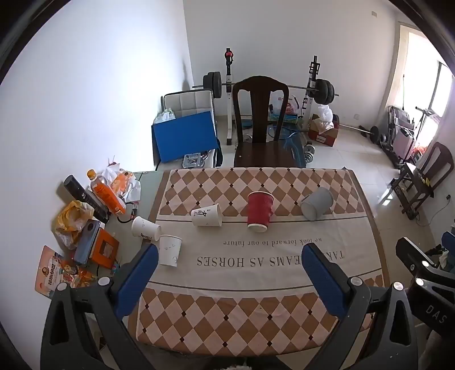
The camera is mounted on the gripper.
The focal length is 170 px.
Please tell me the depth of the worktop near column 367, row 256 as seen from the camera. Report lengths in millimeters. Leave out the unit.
456

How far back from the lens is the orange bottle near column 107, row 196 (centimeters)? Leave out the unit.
52.4

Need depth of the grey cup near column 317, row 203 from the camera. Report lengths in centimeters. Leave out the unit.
52.4

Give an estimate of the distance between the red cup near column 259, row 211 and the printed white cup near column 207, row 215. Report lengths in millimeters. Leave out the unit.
165

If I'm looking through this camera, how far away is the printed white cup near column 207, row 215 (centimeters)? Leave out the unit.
54.1

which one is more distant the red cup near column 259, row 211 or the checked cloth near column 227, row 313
red cup

